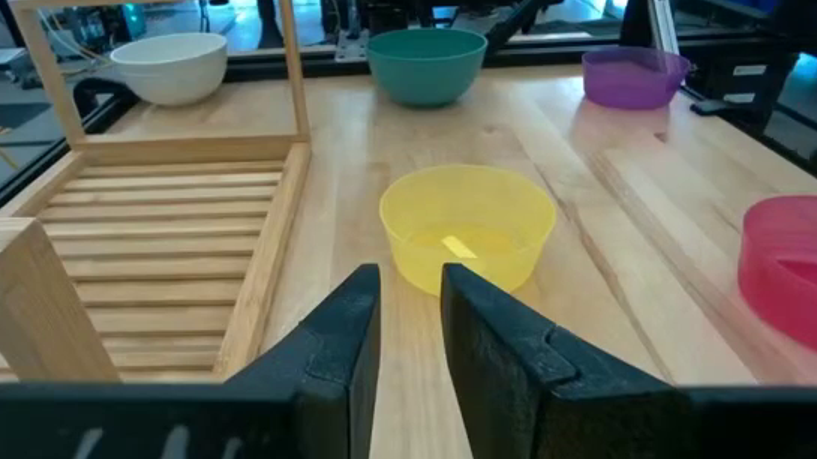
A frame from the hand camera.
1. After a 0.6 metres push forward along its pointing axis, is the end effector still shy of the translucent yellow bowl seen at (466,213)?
no
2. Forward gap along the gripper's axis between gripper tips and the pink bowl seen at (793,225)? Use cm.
19.9 centimetres
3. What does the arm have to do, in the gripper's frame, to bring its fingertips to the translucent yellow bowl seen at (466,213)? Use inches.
2.6 inches to the right, 3.1 inches down and 10.3 inches forward
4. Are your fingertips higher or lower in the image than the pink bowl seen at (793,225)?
lower
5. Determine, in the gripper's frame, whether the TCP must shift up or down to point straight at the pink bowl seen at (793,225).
down
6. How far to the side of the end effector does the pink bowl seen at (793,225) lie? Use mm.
270 millimetres to the right
